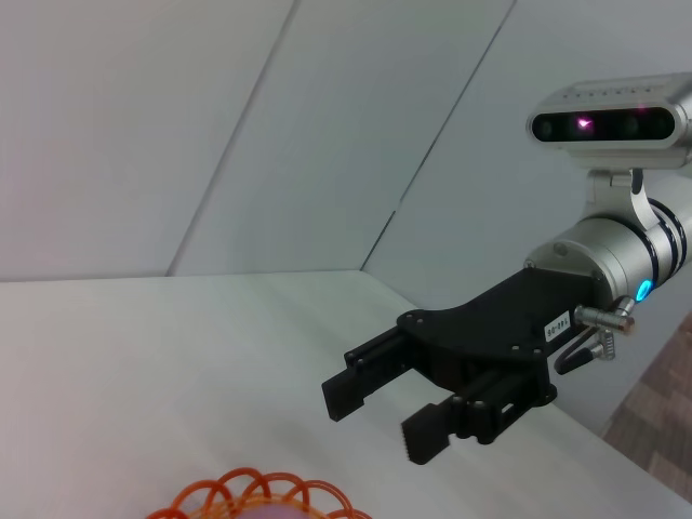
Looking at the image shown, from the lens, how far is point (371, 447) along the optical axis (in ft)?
1.70

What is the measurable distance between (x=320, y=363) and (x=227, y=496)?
26.2 centimetres

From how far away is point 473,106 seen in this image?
2.816 ft

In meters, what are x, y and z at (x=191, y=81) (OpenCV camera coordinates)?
(-0.112, -0.139, 0.507)

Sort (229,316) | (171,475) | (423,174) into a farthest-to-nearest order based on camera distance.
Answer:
(423,174)
(229,316)
(171,475)

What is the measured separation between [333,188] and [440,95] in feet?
0.65

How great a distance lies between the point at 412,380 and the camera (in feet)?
2.21

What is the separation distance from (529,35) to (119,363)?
63.8 cm

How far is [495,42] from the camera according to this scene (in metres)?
0.84

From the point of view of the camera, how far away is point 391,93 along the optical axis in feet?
2.41

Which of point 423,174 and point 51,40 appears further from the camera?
point 423,174

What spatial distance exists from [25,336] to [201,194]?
0.681 feet

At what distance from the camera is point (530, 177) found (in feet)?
2.71

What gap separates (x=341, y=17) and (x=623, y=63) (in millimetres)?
370

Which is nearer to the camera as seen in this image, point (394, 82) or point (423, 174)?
point (394, 82)

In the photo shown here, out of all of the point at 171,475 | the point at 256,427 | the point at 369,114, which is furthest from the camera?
the point at 369,114

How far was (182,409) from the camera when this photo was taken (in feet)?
1.45

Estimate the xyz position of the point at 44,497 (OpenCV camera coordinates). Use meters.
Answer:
(-0.143, 0.115, 0.325)

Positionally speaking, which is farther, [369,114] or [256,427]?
[369,114]

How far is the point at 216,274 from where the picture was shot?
2.187 ft

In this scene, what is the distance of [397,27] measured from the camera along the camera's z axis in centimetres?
67.4

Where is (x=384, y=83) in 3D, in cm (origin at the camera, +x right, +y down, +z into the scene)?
(4.9, -19.3, 71.2)

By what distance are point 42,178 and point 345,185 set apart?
14.91 inches
